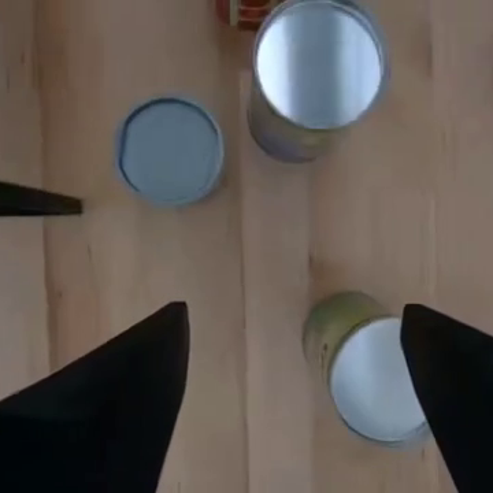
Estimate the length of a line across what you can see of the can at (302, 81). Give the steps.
True size ≈ 6.5 cm
Endpoints: (254, 81), (384, 81)
Size in the image = 384 − 254 = 130 px
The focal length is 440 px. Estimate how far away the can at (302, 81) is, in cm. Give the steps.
Distance from the camera = focal length × true size ÷ size in the image = 440 × 6.5 ÷ 130 = 22.0 cm
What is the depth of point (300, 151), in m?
0.273
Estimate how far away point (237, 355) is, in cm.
31.6
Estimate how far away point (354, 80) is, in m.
0.220
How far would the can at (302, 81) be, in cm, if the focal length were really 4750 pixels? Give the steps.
Distance from the camera = focal length × true size ÷ size in the image = 4750 × 6.5 ÷ 130 = 237.5 cm
